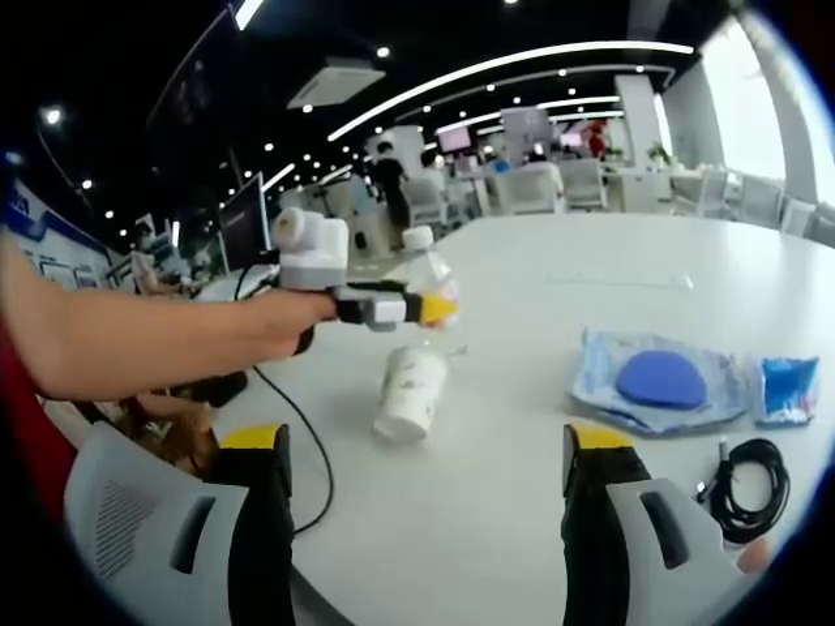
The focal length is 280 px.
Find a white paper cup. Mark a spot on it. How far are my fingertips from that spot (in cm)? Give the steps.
Where the fingertips would meet: pixel (446, 420), depth ≈ 12.8 cm
White paper cup: pixel (415, 372), depth ≈ 26.9 cm
Ahead = object depth - fingertip depth = 26.9 - 12.8 = 14.1 cm
Right of the fingertips ≈ -1.9 cm
Down from the fingertips ≈ 0.9 cm
Total distance = √(ahead² + right² + down²) = √(14.1² + (-1.9)² + 0.9²) = 14.3 cm
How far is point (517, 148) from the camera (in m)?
2.770
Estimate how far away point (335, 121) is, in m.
3.909
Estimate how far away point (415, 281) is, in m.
0.311
